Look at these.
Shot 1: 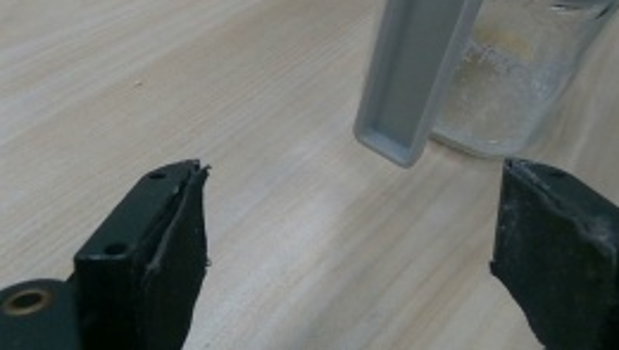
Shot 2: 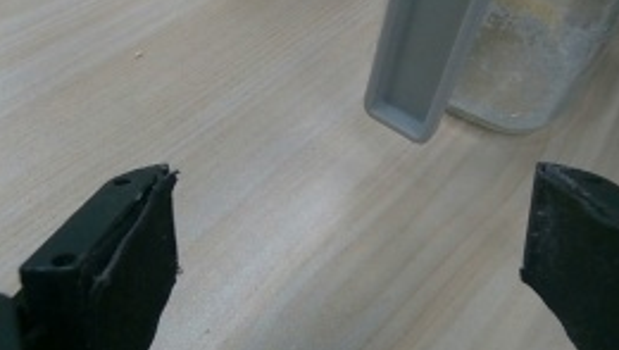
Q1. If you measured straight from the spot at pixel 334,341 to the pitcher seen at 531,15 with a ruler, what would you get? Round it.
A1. 4 inches.

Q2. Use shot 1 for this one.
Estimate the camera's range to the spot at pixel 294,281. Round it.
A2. 6 inches.

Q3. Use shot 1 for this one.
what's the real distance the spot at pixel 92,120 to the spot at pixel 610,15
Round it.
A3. 7 inches.

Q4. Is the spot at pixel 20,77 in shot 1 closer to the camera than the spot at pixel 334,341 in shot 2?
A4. No.

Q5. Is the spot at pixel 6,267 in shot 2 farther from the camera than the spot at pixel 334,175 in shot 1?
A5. No.

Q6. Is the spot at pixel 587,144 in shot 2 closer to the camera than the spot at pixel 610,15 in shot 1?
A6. No.

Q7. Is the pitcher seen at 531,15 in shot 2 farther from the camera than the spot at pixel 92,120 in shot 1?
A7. No.

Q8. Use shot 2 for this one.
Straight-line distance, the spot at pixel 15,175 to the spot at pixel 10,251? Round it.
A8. 1 inch.

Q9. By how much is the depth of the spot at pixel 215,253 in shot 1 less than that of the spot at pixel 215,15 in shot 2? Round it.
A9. 2 inches.

